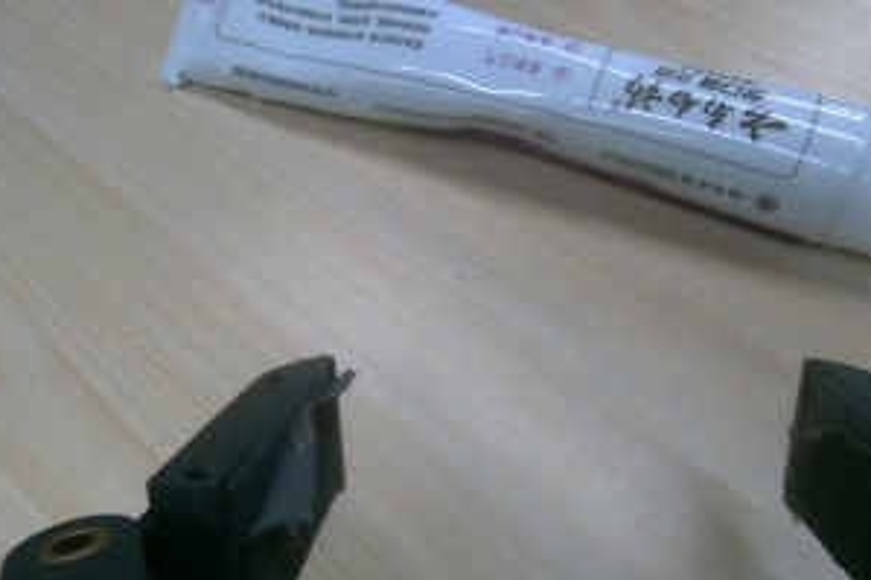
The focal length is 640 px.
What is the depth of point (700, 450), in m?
0.13
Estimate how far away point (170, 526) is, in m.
0.06
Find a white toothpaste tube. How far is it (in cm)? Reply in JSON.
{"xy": [787, 158], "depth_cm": 12.8}
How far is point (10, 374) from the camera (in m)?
0.14
